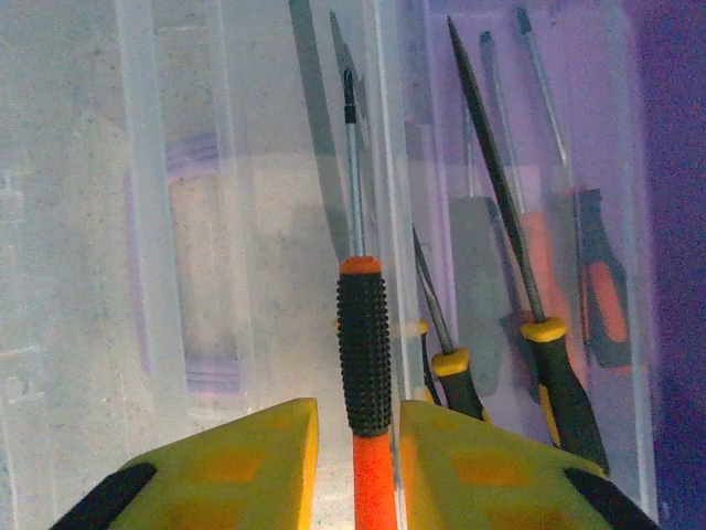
How much should the end effector move right or left, up or down, and forward or back to get to the black-and-orange screwdriver at (363, 353)? Tell me briefly.
0.1 centimetres right, 0.8 centimetres up and 1.4 centimetres forward from the fingertips.

Align with the open purple case at (651, 277): left or right? Tell me briefly.
Right, as far as I can tell.

Tool tip moves 6 centimetres along its heading. Still short of the open purple case at (651, 277) afterwards? Yes or no?
Yes.

